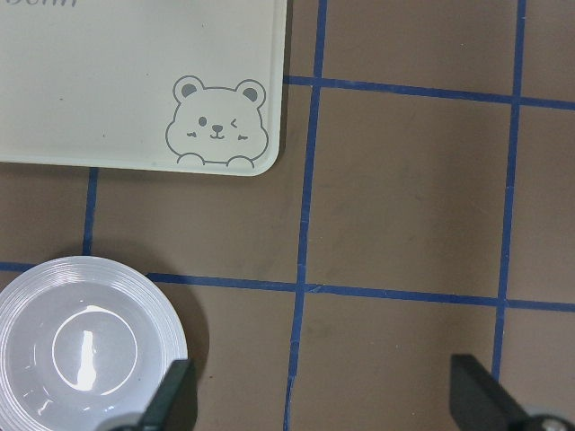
### In the image from the wrist camera, what shift lines the gripper up on the tray at [128, 84] in cm?
20 centimetres to the left; 17 centimetres up

### How much farther forward along the gripper's axis is the tray at [128, 84] than the fingertips in cm?
approximately 34 centimetres

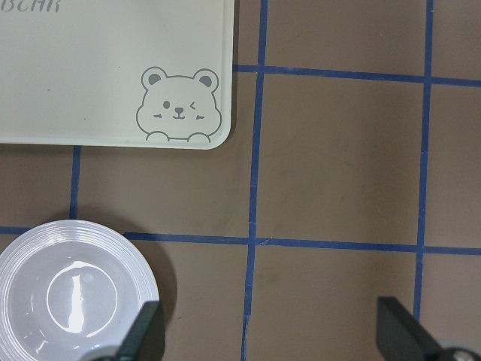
### In the image from the wrist camera, what shift lines the gripper up on the tray at [122, 73] in cm?
18 centimetres to the left; 17 centimetres up

### How much farther forward along the gripper's axis is the round plate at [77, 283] than the fingertips in cm?
approximately 30 centimetres

